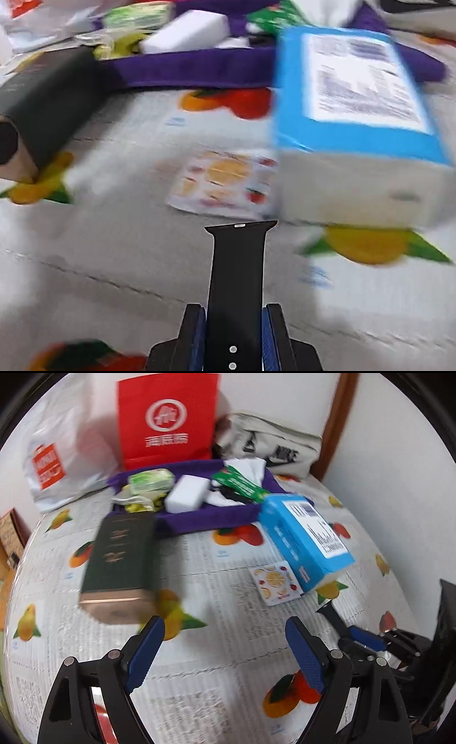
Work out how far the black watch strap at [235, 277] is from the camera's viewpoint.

5.2 inches

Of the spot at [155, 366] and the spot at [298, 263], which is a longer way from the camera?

the spot at [298, 263]

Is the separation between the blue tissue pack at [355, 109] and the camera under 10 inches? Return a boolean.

true

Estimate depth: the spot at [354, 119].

6.4 inches

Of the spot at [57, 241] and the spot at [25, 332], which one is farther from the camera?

the spot at [57, 241]

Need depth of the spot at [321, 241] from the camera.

7.1 inches

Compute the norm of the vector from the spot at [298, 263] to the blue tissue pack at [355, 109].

3.4 inches

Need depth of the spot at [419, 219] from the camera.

6.8 inches

